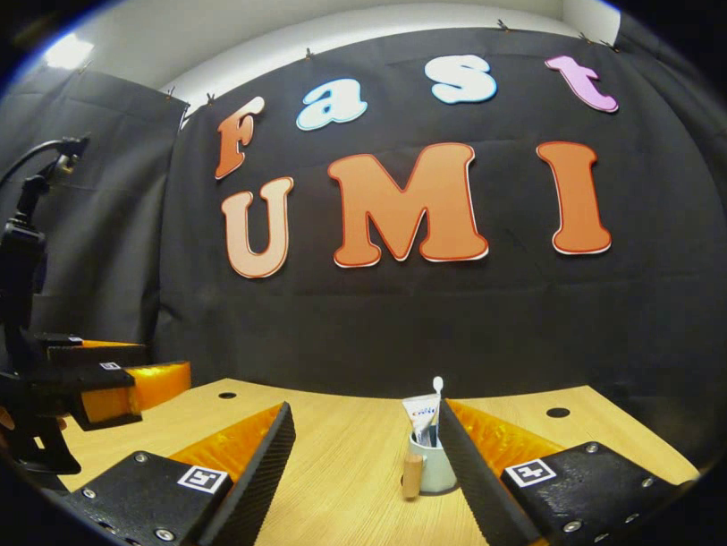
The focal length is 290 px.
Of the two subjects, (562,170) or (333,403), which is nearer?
(562,170)

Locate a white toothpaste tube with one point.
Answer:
[423, 418]

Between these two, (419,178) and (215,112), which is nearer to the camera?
(419,178)

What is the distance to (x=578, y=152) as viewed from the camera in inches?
19.19

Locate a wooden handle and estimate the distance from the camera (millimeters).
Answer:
(412, 477), 259 millimeters

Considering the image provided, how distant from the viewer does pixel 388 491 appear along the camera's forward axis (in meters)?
0.274

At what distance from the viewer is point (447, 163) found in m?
0.613

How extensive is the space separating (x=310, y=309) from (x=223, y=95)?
1168mm

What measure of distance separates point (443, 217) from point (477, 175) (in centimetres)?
14.2

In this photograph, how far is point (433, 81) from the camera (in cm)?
63.0

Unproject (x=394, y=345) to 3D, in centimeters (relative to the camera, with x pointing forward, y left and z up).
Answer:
(67.4, -7.7, -19.7)

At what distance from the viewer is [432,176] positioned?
626mm

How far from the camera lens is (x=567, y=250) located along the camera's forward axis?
20.23 inches

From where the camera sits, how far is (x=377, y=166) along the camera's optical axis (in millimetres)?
674

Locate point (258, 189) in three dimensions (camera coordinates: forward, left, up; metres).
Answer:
(0.814, 0.321, 0.296)

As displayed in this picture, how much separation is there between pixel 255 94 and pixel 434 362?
1.218m

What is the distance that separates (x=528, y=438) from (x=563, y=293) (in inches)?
22.60

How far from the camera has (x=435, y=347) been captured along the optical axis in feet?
2.095

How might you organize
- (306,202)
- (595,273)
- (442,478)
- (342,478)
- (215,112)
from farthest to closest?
(215,112)
(306,202)
(595,273)
(342,478)
(442,478)
